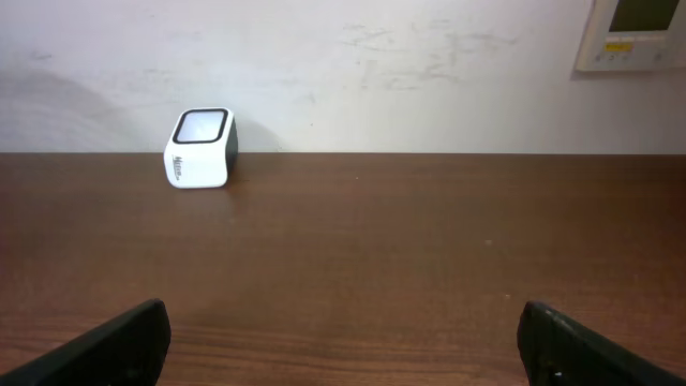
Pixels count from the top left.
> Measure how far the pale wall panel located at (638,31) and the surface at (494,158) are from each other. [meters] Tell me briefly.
The pale wall panel located at (638,31) and the surface at (494,158) are 0.259 meters apart.
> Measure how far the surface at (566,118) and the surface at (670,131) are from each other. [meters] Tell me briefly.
The surface at (566,118) and the surface at (670,131) are 0.175 meters apart.
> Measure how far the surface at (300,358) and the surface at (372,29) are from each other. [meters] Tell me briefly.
The surface at (300,358) and the surface at (372,29) are 0.467 meters apart.
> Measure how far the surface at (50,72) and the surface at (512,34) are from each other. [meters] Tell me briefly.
The surface at (50,72) and the surface at (512,34) are 0.766 meters apart.
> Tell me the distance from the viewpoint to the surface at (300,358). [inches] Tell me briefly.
In camera coordinates, the surface at (300,358) has a depth of 10.7 inches.
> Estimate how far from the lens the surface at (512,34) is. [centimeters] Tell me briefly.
The z-distance from the camera to the surface at (512,34) is 52.1 centimeters.
